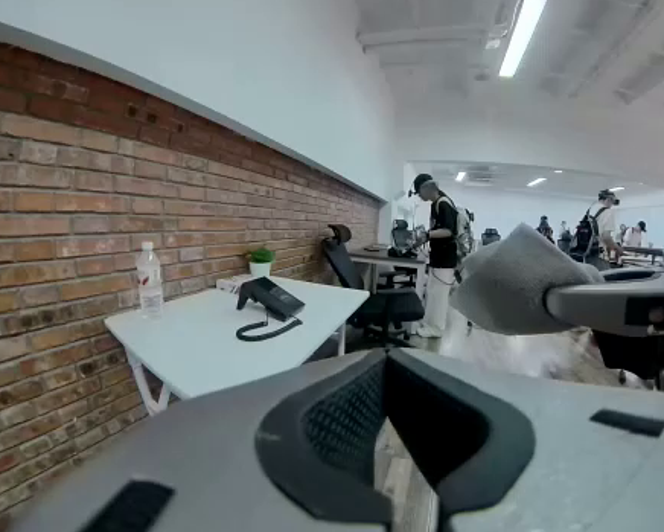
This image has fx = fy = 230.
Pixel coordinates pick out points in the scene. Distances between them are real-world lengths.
As the crow flies, point x=255, y=51 to point x=564, y=66 is three hundred twenty-six centimetres.
As the crow flies, point x=191, y=377 to point x=448, y=180 is four hundred sixty-two centimetres.
As the crow flies, point x=387, y=133 to point x=378, y=51 is one hundred eighteen centimetres.
Seen from the camera, of point x=448, y=180 and point x=378, y=51 the further one is point x=448, y=180.
In this image, the depth of point x=255, y=51 is roughly seventy-four centimetres.
Measured from the camera, point x=191, y=377 is forty-four centimetres away.
